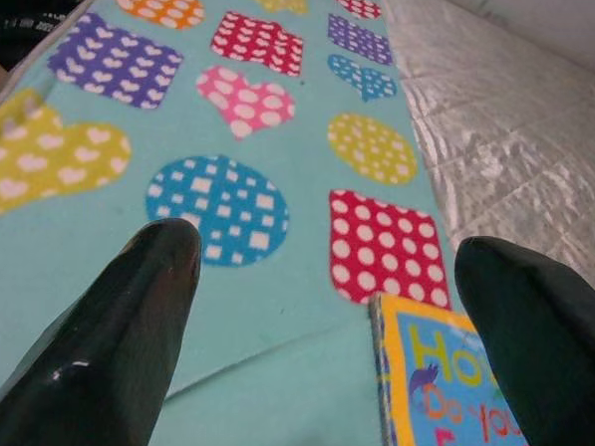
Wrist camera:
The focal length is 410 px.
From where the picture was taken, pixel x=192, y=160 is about 39.6 cm away.
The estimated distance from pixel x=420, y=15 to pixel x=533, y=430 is 112.2 cm.
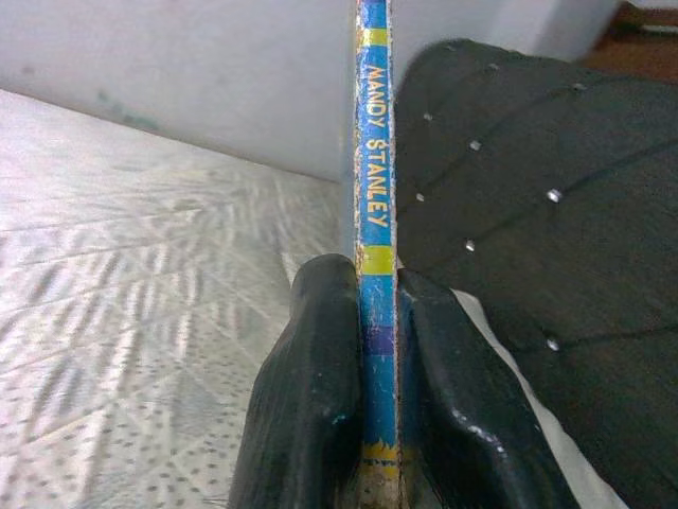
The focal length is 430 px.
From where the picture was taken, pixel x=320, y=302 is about 7.4 cm away.
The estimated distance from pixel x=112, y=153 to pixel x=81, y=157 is 8.9 cm.
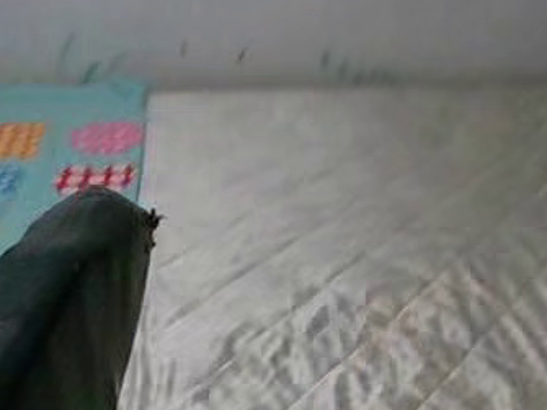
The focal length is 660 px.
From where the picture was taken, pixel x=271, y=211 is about 93.3 cm away.
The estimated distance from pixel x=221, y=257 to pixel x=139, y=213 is 74.2 cm.
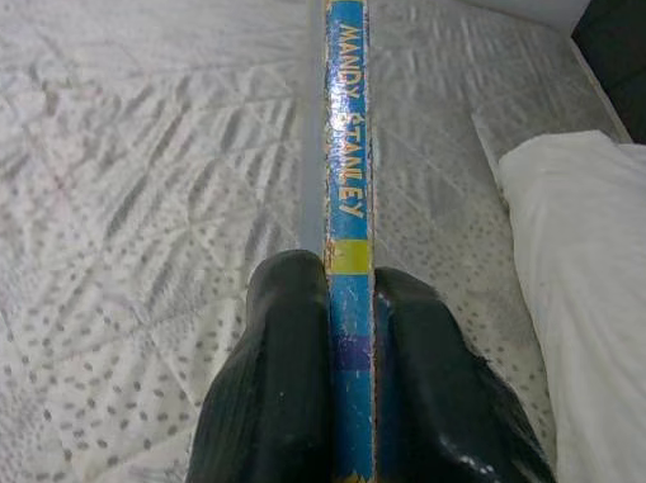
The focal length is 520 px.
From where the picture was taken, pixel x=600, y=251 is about 52.3 cm away.
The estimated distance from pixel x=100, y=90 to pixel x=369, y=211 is 68.0 cm.
